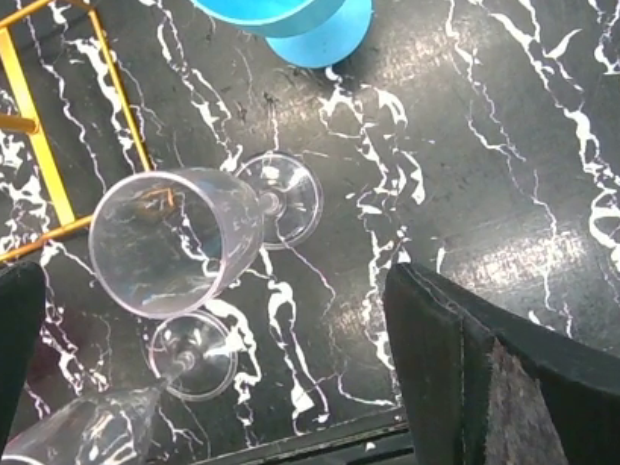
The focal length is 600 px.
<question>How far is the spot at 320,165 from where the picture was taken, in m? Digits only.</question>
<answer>0.405</answer>
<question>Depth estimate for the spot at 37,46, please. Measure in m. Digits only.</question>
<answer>0.423</answer>
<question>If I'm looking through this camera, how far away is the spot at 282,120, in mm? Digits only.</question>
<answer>405</answer>
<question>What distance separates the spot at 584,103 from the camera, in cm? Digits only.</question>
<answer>37.8</answer>
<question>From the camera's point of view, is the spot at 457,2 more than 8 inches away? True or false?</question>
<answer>true</answer>
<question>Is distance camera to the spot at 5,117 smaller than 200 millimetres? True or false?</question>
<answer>false</answer>
